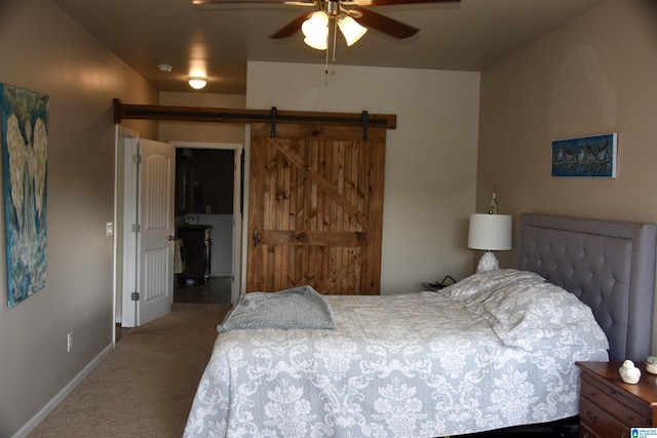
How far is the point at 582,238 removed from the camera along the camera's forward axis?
124 inches

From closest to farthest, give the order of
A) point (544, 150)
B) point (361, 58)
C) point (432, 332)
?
1. point (432, 332)
2. point (544, 150)
3. point (361, 58)

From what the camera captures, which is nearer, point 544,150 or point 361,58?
point 544,150

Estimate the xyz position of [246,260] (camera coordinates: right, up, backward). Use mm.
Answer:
(-767, -386, -4980)

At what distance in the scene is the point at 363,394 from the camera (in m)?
2.66

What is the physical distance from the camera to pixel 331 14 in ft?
7.86

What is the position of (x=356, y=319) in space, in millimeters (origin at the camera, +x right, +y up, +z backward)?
(171, -611, -3217)

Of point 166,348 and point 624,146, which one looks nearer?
point 624,146

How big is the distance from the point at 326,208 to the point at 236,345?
243cm

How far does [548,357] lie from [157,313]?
4.51 meters

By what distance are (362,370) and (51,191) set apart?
2.33 m

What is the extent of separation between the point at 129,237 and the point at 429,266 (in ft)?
10.2

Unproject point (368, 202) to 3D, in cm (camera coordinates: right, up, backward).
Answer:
(37, 15, -496)

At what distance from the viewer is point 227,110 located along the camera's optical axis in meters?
4.81

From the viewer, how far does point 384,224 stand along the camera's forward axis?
16.6ft

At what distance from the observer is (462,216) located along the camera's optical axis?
5125 millimetres

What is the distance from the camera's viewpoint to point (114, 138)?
4844mm

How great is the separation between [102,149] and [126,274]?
5.29 ft

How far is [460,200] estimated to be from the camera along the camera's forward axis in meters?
5.12

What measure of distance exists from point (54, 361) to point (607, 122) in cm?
383

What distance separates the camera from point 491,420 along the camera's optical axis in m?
2.74

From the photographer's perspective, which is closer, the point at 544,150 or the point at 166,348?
the point at 544,150

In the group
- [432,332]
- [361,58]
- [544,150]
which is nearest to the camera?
[432,332]
